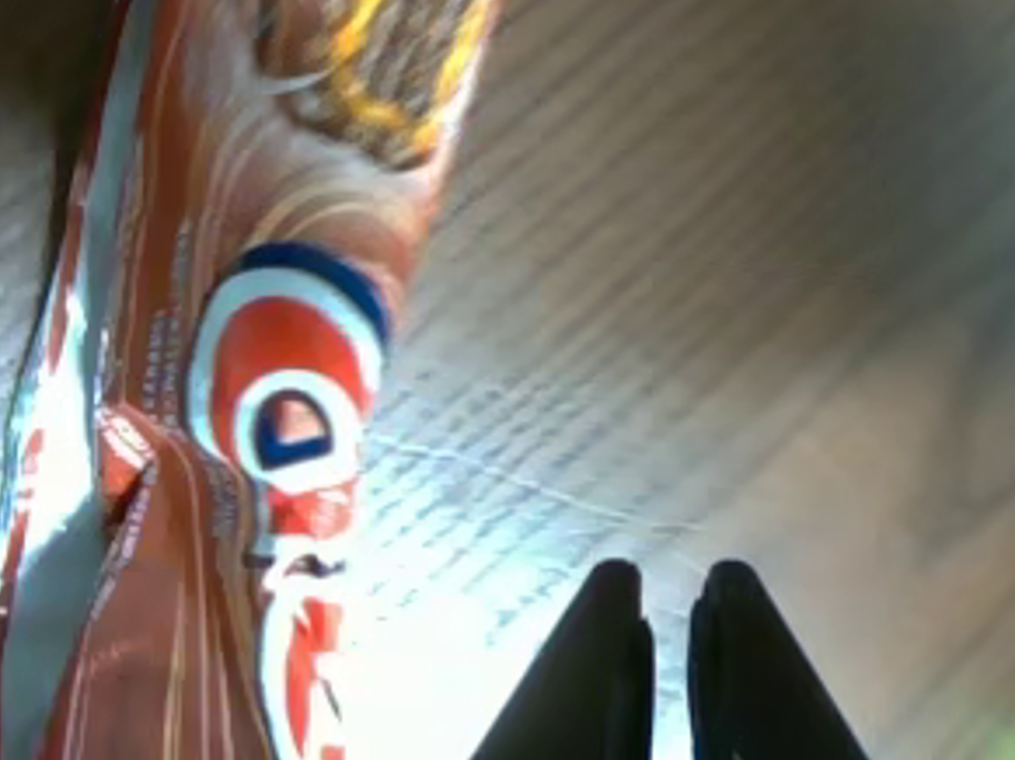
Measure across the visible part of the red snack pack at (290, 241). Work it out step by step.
Physical span ≈ 3.9 cm
Edges: (71, 195), (413, 267)
Span in pixels = √((413 − 71)² + (267 − 195)²) = 349 px
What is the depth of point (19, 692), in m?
0.124
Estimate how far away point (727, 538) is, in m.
0.196
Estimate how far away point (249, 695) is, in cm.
11.8
